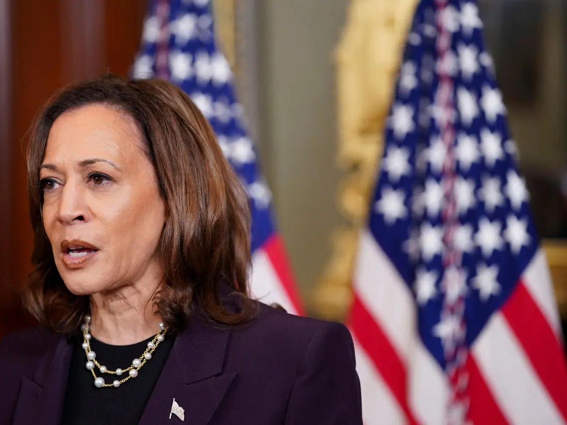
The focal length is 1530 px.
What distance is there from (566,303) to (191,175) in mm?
4256

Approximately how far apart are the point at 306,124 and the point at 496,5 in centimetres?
129

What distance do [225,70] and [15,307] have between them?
1.83 metres

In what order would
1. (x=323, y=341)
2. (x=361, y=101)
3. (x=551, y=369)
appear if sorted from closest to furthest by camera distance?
(x=323, y=341), (x=551, y=369), (x=361, y=101)

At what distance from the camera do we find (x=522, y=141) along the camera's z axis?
323 inches

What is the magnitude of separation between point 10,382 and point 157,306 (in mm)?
641

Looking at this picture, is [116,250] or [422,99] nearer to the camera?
[116,250]

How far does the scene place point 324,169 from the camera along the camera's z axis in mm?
8767

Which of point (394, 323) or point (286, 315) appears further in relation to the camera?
point (394, 323)

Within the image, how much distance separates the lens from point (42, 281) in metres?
4.22

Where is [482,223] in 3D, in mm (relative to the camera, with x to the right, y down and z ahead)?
(748, 40, 5761)

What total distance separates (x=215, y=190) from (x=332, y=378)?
0.61 meters

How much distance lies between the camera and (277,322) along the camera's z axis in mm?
3738

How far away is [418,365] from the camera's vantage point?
5580mm

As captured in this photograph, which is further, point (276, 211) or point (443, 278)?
point (276, 211)

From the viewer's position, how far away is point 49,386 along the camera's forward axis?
3.82 m

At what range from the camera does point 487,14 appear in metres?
8.22

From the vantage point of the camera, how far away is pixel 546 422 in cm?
556

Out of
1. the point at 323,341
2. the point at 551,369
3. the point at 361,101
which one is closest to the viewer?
the point at 323,341

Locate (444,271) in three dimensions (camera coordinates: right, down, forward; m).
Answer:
(0.60, 0.22, 5.69)

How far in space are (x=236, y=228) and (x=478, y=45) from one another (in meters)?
2.09

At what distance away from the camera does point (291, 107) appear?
28.9ft

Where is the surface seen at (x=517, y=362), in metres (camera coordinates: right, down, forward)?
(0.85, 0.55, 5.59)
